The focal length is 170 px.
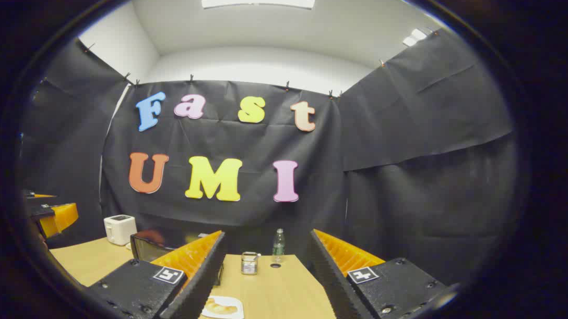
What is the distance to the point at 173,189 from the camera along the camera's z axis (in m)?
0.907

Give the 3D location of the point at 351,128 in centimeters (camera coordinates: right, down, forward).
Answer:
(50.2, -26.2, 115.5)

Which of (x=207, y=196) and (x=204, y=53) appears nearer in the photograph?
(x=207, y=196)

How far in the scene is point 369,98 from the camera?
98.3 centimetres

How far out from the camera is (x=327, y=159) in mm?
1192

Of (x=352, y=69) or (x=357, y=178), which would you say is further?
(x=352, y=69)

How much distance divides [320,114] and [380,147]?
613 mm

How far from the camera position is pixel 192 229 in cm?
86.3

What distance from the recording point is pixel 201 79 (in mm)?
1312

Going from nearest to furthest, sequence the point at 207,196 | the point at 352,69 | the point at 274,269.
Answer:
1. the point at 274,269
2. the point at 207,196
3. the point at 352,69

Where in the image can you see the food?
[221, 308]

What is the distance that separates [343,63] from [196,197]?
2592mm

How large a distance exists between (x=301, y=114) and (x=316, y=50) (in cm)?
162.7

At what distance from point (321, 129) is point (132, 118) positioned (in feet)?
5.024

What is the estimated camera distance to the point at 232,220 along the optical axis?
951 millimetres

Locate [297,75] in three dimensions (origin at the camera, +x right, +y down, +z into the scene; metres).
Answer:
(0.183, -1.103, 1.715)

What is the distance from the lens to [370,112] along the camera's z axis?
3.194 feet

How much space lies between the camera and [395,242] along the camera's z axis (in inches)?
23.42
